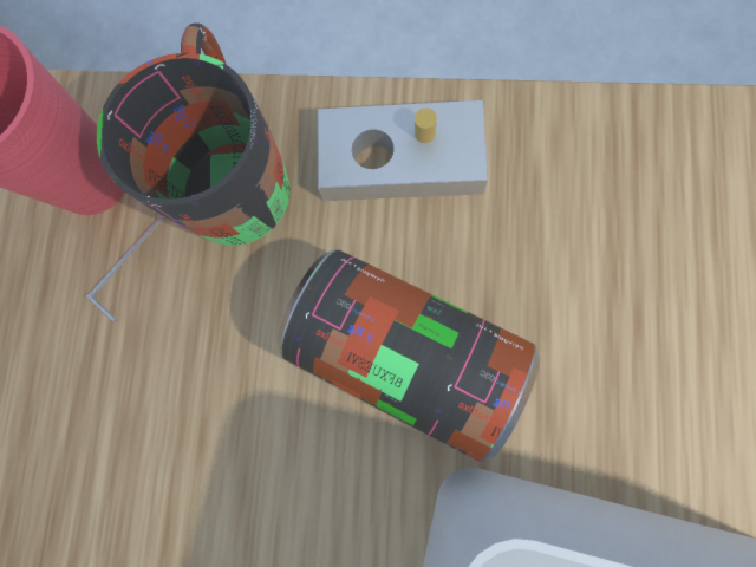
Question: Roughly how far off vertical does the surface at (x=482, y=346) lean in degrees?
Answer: 59

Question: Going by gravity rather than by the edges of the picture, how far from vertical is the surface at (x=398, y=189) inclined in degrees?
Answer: 1

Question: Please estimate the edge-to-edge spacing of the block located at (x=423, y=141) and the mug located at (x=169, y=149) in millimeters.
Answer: 20

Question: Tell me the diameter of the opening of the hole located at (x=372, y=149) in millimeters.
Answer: 25

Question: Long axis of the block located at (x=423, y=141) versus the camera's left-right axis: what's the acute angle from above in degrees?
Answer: 1

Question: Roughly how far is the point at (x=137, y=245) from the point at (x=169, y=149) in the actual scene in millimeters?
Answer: 65

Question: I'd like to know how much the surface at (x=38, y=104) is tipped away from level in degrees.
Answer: 84

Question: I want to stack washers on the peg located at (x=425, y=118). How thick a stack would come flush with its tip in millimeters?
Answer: 19

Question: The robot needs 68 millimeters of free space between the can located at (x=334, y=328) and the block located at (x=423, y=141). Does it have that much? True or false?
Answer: false

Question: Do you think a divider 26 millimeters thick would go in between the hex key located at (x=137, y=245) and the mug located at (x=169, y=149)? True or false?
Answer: false

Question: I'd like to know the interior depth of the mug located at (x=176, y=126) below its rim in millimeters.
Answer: 85

